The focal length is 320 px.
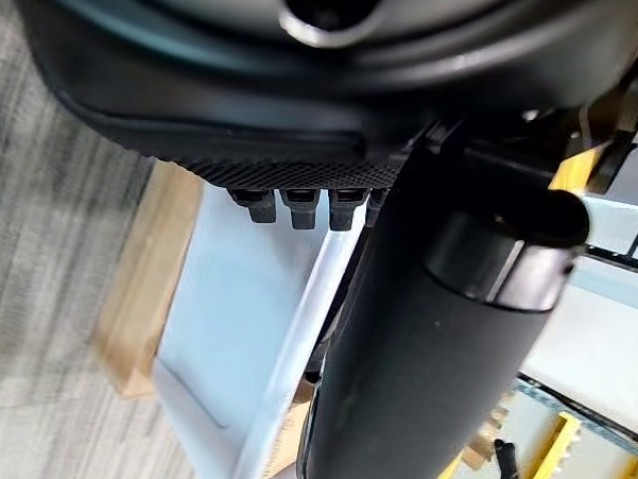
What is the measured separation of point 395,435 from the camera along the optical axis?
0.065 metres

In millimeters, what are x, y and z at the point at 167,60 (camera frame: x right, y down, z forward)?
(-21, -25, 46)

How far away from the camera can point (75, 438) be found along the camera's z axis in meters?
0.696

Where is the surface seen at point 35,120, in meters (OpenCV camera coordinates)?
(-0.415, -0.174, 0.482)

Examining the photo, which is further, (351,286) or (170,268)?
(170,268)

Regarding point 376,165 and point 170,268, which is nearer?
point 376,165

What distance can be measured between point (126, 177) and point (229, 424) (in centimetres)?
45.8

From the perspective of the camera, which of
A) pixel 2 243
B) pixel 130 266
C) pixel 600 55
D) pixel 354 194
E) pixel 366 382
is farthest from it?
pixel 130 266

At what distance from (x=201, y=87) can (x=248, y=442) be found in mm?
424

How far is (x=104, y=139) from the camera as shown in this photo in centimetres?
54.8

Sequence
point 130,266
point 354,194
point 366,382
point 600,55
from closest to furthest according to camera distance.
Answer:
point 600,55, point 366,382, point 354,194, point 130,266

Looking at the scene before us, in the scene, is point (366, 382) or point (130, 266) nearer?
point (366, 382)

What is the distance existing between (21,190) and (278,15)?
64.3 centimetres

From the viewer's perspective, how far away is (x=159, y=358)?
576mm

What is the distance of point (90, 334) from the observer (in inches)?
25.28

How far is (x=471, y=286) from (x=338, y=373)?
34 mm

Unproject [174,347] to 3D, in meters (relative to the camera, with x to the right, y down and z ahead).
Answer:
(-0.246, 0.185, 0.545)

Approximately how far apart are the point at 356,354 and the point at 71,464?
3.228 ft

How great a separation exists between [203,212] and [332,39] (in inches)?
21.17

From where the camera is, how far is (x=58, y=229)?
548 millimetres

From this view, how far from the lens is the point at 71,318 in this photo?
1.995ft

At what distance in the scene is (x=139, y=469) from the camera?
2.812 feet

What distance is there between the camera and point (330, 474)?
7.7 cm
